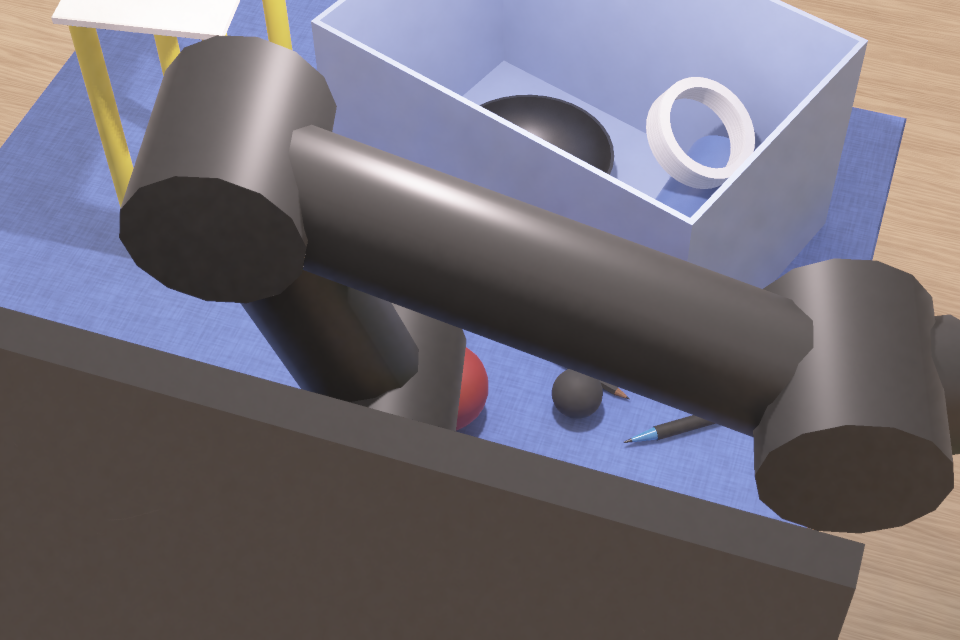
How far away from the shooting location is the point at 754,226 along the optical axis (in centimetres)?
125.0

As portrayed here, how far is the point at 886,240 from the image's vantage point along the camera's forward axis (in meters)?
2.464

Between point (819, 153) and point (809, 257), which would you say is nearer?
point (819, 153)

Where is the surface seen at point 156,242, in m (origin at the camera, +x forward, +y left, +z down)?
(0.877, 0.186, -0.044)

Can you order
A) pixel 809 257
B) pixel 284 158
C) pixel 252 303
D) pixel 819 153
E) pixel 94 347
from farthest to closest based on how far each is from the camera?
pixel 809 257 > pixel 819 153 > pixel 252 303 > pixel 284 158 > pixel 94 347

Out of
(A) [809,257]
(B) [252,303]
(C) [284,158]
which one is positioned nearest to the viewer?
(C) [284,158]

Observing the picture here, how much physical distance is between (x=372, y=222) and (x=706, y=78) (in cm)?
55.9

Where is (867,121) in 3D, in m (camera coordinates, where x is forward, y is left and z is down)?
(1.508, -0.382, -0.196)

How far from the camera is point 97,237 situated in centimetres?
142.5

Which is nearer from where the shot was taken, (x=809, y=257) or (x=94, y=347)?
(x=94, y=347)

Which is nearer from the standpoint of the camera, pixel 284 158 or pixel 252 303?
pixel 284 158

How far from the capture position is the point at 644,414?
1288 mm

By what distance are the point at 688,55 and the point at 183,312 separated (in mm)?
512

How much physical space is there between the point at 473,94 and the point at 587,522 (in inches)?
39.31

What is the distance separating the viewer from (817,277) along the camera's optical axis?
87.5cm

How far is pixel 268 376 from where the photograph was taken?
51.93 inches

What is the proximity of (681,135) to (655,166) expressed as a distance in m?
0.038

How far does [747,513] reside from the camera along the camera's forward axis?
0.581 metres

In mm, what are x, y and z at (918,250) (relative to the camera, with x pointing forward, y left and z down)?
(2449, -702, -111)

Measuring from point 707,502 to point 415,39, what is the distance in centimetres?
90.4

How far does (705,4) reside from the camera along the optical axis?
1337 mm

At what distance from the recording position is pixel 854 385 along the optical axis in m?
0.820

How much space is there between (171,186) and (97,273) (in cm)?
58.7
